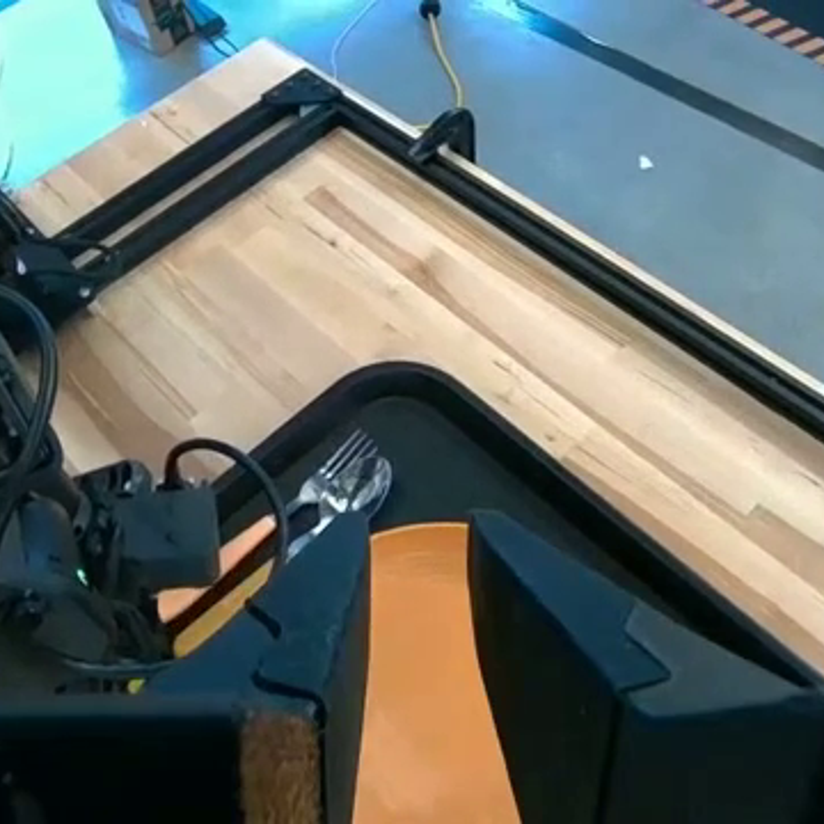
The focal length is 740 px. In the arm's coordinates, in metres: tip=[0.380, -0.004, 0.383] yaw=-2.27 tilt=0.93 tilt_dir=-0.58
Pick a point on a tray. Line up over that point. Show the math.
Tray: pixel (470, 465)
Going straight down, the gripper lands at: (475, 791)
Gap right in the image ~ 0.013 m
Gap up in the image ~ 0.216 m
Image right, in the arm's axes = (cos(yaw), sin(yaw)) = (cos(-2.27), sin(-2.27)) = (-0.644, -0.765)
Image up, in the arm's axes = (-sin(yaw), cos(yaw)) = (0.765, -0.644)
Move = gap right * image right + gap up * image up = 0.013 * (-0.644, -0.765) + 0.216 * (0.765, -0.644) = (0.157, -0.149) m
Target = tip + move = (0.380, -0.004) + (0.157, -0.149) = (0.537, -0.153) m
Distance to move = sqrt(0.157**2 + (-0.149)**2) = 0.216 m
Lined up to begin with (within 0.02 m)? 0.216 >= 0.02, so no
